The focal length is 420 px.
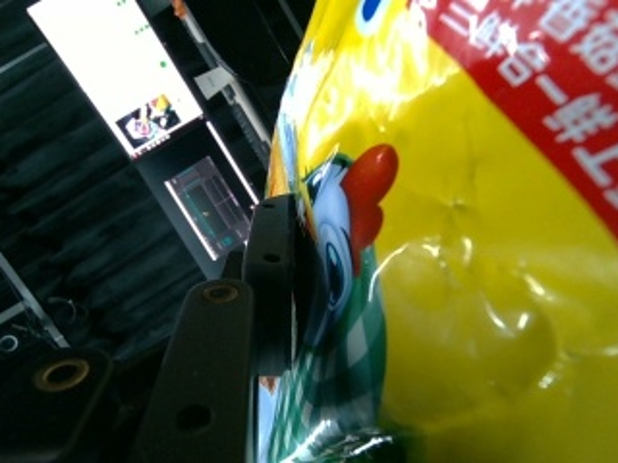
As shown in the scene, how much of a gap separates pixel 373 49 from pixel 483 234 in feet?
0.146

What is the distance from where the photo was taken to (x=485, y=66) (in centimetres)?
6.0

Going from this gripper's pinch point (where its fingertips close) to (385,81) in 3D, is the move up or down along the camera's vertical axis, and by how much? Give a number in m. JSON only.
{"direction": "up", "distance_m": 0.030}

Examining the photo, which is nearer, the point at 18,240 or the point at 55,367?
the point at 55,367

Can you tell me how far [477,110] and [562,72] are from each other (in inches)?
0.45

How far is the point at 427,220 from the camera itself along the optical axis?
0.068m

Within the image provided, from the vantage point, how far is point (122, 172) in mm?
2116

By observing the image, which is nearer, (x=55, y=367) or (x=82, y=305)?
(x=55, y=367)

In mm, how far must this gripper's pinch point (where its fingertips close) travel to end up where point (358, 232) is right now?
31

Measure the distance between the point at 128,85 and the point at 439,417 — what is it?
6.139ft

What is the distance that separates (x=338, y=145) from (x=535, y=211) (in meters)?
0.045

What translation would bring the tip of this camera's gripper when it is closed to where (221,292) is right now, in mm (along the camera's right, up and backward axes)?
(-26, -10, 27)

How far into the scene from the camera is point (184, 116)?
1707 mm

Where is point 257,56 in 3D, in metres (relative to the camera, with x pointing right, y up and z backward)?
(-0.136, 0.465, -1.113)

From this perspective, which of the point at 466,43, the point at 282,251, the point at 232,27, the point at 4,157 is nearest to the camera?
the point at 466,43

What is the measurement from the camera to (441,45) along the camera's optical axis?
6.6 centimetres

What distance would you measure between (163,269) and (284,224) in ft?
7.310

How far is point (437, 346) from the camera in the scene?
6.3cm

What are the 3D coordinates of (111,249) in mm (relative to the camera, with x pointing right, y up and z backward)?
(-1017, -94, -2140)

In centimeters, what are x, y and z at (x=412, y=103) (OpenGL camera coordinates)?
(1.7, 2.2, -7.1)

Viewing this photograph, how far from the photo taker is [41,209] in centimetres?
206.8

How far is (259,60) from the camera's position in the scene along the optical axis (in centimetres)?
111.9

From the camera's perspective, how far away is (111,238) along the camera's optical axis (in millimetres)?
2135

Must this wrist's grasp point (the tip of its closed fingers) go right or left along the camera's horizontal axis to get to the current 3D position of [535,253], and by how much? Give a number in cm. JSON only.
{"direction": "right", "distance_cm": 2.1}

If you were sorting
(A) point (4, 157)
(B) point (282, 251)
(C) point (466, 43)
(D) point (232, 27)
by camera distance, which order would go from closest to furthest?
(C) point (466, 43)
(B) point (282, 251)
(D) point (232, 27)
(A) point (4, 157)

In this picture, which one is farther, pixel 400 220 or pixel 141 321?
pixel 141 321
